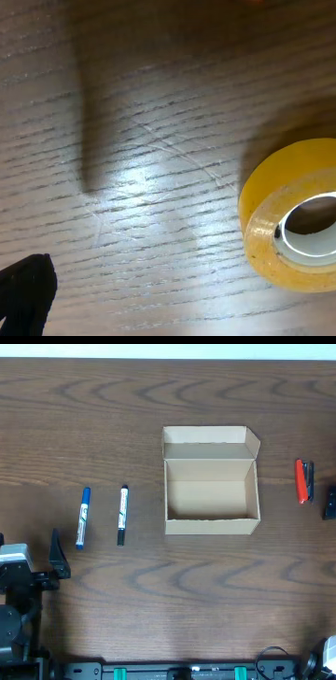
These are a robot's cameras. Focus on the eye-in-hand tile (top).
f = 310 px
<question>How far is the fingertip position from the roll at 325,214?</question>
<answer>0.057 meters.</answer>
